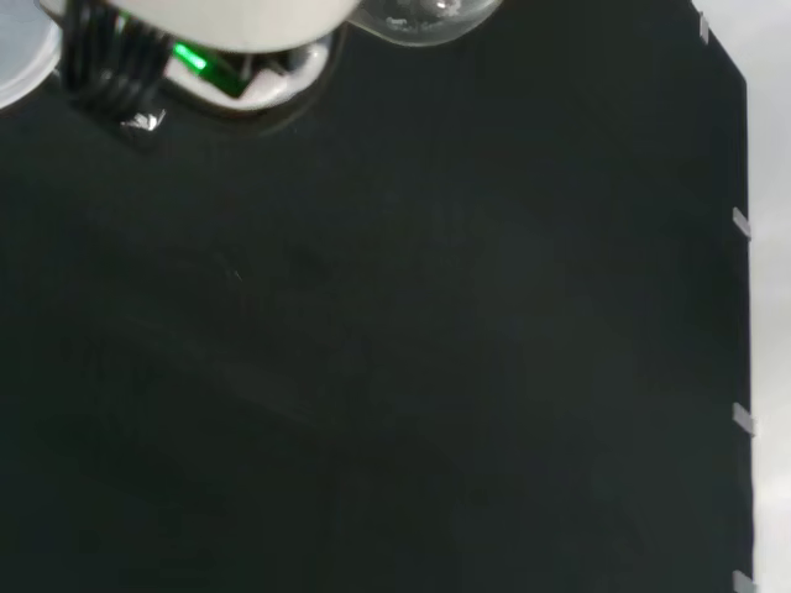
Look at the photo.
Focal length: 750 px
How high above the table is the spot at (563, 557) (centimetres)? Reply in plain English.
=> It's 0.0 cm up.
